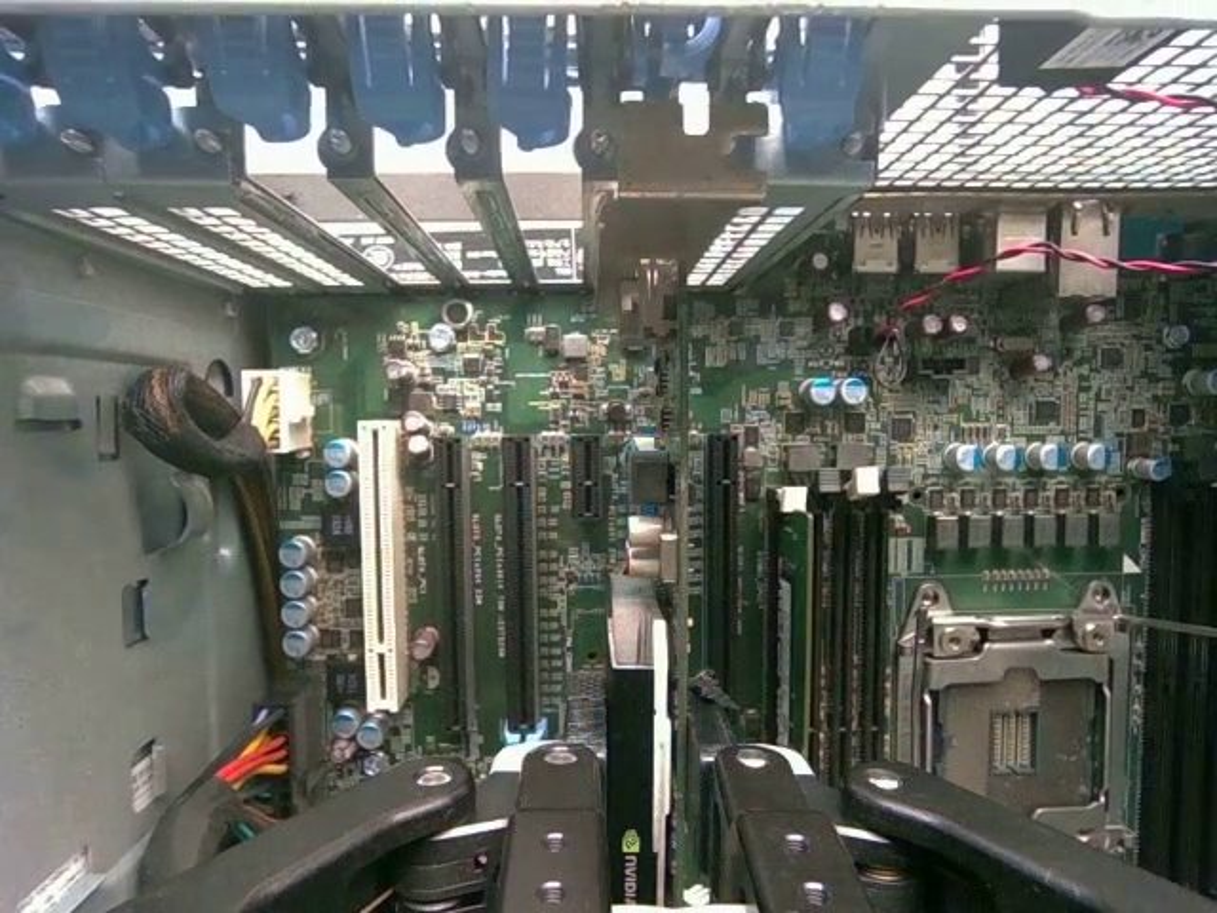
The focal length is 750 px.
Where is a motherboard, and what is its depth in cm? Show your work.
Location: (915, 531)
Endpoints: (279, 488), (1147, 559)
Apparent span = sqrt((1147 - 279)^2 + (559 - 488)^2) = 871 px
Physical span: about 27.4 cm
Distance = focal length * physical span / apparent span = 750 * 27.4 / 871 = 23.6 cm
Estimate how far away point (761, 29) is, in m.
0.107
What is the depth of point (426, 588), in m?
0.231
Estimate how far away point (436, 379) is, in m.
0.227
